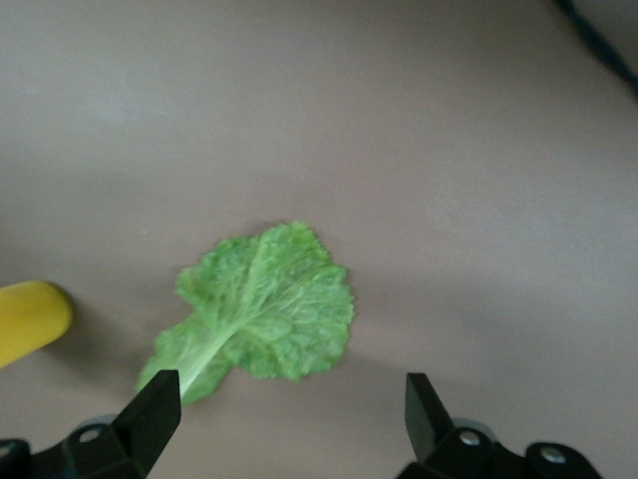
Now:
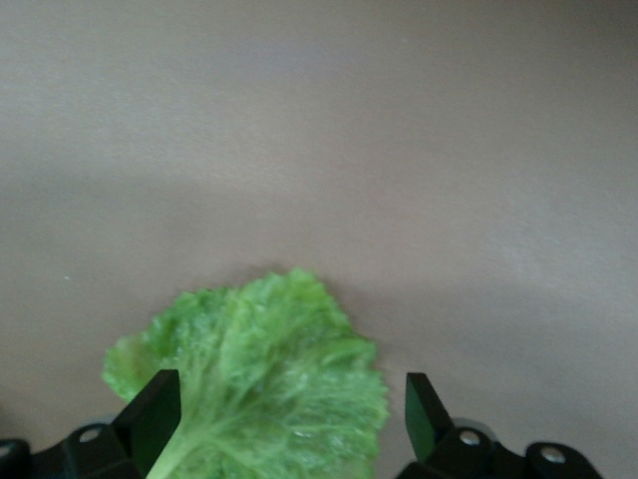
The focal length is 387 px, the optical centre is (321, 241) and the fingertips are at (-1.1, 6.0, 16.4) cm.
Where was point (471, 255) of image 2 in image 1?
[406, 213]
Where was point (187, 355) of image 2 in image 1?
[226, 280]
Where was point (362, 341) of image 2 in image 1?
[337, 267]
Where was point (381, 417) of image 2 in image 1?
[350, 315]
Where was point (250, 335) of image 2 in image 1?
[268, 261]
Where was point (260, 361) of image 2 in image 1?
[274, 279]
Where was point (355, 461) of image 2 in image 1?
[334, 343]
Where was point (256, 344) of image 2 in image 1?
[272, 268]
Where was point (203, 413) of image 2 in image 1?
[239, 312]
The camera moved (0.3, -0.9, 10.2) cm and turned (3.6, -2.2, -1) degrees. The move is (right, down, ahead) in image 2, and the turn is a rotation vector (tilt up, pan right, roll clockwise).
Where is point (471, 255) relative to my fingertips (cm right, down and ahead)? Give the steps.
In image 1: (406, 213)
Lens distortion: small
Without the rotation = (406, 213) rotated by (-3.6, 2.2, 1) degrees = (422, 239)
Shift in x = 422 - 471 = -49 px
Pixels from centre = 422 - 321 = 101 px
Depth = (focal length * move right - pixels from centre * move ahead) / shift = (387 * 0.3 - 101 * 10.2) / (-49) = (116.1 - 1030.2) / (-49) = -914.1 / (-49) = 18.7 cm
Right of the camera = (x - centre x) * depth / focal length = (471 - 321) * 18.7 / 387 = 7.2 cm
Down from the camera = (y - centre y) * depth / focal length = (255 - 241) * 18.7 / 387 = 0.7 cm
From the fingertips = (right, down, depth) - fingertips = (7.2, 0.7, 18.7) - (-1.1, 6.0, 16.4) = (8.3, -5.3, 2.3) cm
Is that point where the fingertips would close? no
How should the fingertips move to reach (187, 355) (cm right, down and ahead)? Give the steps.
In image 1: (226, 280)
Lens distortion: small
Without the rotation = (226, 280) rotated by (-3.6, 2.2, 1) degrees = (240, 303)
Shift in x = 240 - 187 = 53 px
Pixels from centre = 240 - 321 = -81 px
Depth = (focal length * move right - pixels from centre * move ahead) / shift = (387 * 0.3 - (-81) * 10.2) / 53 = (116.1 - (-826.2)) / 53 = 942.3 / 53 = 17.8 cm
Right of the camera = (x - centre x) * depth / focal length = (187 - 321) * 17.8 / 387 = -6.2 cm
Down from the camera = (y - centre y) * depth / focal length = (355 - 241) * 17.8 / 387 = 5.2 cm
From the fingertips = (right, down, depth) - fingertips = (-6.2, 5.2, 17.8) - (-1.1, 6.0, 16.4) = (-5.1, -0.8, 1.4) cm
Is that point where the fingertips would close? no
